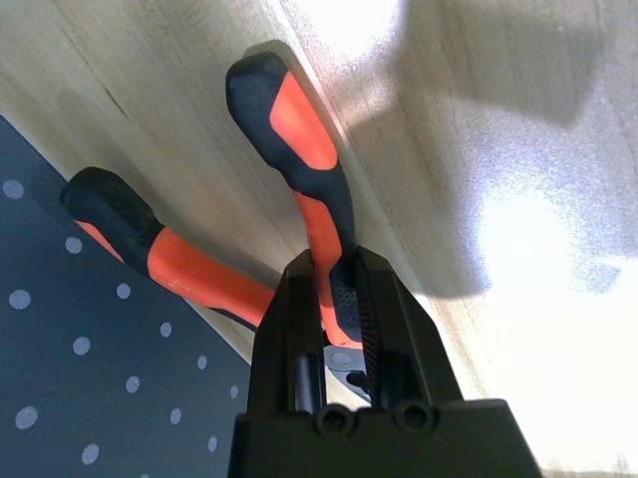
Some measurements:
Question: How much distance separates the camera from the spot at (177, 442)?
Answer: Looks like 19.0 centimeters.

Question: For this image, determine the depth of the spot at (157, 267).
Answer: Looks like 14.4 centimeters.

Question: Which of these is closer to the viewer: the spot at (403, 331) or the spot at (556, 249)?
Answer: It looks like the spot at (403, 331) is nearer.

Question: Which is more close to camera, the spot at (438, 107) or the spot at (552, 325)?
Answer: The spot at (438, 107), it seems.

Question: Distance, the spot at (556, 249) to the spot at (552, 325)?
Answer: Close to 3.8 centimeters.

Question: Please report the distance between the lens and the spot at (151, 364).
Answer: Approximately 19.2 centimeters.

